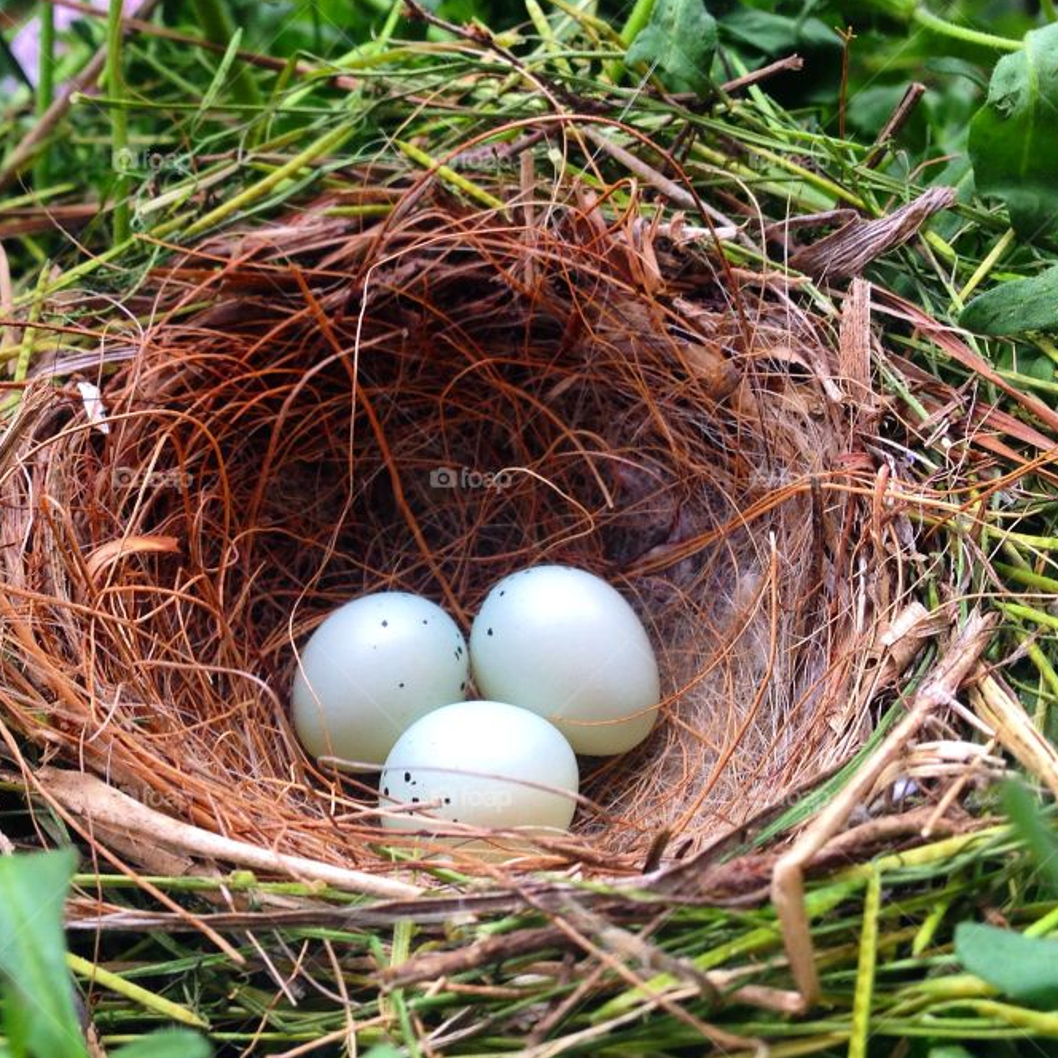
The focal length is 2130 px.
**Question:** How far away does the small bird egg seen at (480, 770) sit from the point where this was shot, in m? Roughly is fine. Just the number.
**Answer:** 0.21

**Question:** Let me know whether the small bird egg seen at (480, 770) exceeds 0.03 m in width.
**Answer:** no

